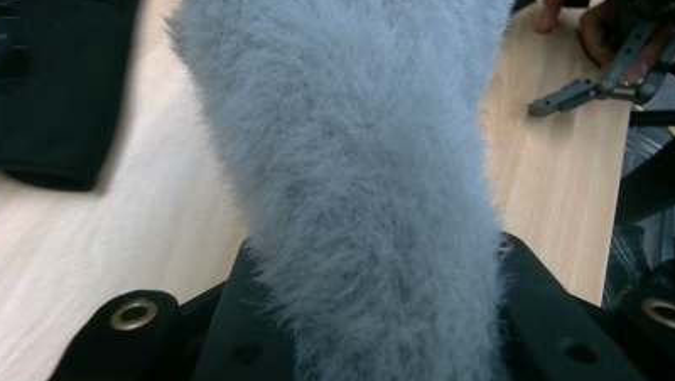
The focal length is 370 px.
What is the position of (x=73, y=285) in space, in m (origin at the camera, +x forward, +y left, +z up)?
(0.175, 0.127, -0.046)

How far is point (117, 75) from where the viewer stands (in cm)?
20.2

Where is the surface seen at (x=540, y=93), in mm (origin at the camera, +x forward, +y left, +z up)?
(290, -162, 77)

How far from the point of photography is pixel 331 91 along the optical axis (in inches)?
2.55

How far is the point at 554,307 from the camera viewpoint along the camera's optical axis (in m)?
0.060

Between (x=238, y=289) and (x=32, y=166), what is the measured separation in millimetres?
163

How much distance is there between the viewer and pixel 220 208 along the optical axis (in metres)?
0.203

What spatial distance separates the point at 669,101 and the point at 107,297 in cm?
152.6

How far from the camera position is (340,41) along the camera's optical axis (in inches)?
2.63

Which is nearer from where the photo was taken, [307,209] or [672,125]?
[307,209]

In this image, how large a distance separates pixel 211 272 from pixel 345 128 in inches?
6.02

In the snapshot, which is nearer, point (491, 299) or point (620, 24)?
point (491, 299)

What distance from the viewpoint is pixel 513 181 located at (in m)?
0.255

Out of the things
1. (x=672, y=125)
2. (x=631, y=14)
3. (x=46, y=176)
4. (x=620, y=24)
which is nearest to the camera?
(x=46, y=176)

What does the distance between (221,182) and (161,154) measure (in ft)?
0.123

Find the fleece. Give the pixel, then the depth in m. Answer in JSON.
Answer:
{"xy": [351, 176], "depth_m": 0.062}

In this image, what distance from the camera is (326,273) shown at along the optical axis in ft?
0.197

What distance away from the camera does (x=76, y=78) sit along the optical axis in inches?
7.45
